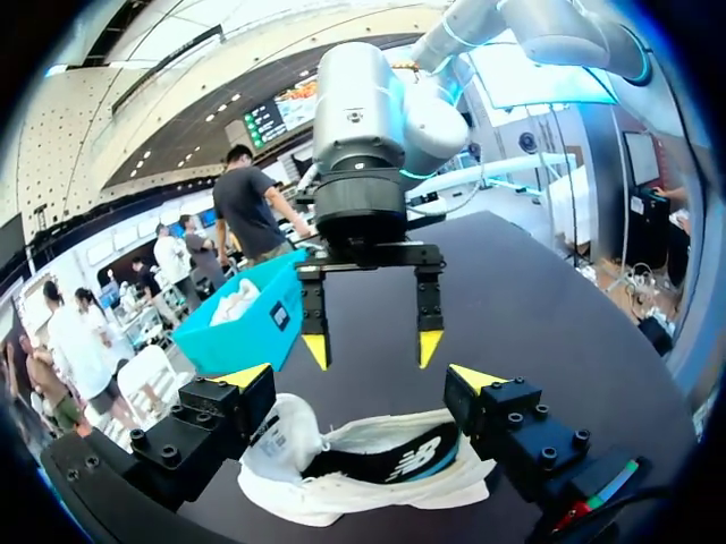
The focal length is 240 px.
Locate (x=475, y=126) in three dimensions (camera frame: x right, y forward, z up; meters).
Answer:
(2.393, 3.843, 3.154)

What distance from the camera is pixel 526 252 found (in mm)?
481

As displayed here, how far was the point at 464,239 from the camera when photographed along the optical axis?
0.682 m

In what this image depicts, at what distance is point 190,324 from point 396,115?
67.6 centimetres

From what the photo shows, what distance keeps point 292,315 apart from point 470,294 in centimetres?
39.9

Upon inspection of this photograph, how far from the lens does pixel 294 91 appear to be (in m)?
4.794

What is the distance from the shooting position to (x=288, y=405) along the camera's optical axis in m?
0.159

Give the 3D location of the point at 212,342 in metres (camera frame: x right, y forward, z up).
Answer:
(-0.317, 0.430, -0.140)

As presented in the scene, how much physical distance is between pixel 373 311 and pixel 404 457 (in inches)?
14.62

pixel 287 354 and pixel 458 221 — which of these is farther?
pixel 458 221

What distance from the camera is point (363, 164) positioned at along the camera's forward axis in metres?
0.196

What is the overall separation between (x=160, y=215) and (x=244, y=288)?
22.475ft

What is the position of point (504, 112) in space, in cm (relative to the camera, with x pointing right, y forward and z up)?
(243.3, 280.1, 280.4)

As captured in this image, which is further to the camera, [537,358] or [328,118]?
[537,358]

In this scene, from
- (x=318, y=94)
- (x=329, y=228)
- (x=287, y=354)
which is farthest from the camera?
(x=287, y=354)

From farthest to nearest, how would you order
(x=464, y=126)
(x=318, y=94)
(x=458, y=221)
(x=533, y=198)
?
(x=533, y=198) → (x=458, y=221) → (x=464, y=126) → (x=318, y=94)

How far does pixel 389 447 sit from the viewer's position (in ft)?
0.610

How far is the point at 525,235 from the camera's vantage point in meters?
0.554

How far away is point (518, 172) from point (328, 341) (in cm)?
471.2

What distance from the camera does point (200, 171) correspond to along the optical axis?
6.000 m

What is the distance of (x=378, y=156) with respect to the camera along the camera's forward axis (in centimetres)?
19.8

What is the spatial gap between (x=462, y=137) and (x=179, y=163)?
331.37 inches

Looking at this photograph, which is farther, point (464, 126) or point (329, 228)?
point (464, 126)
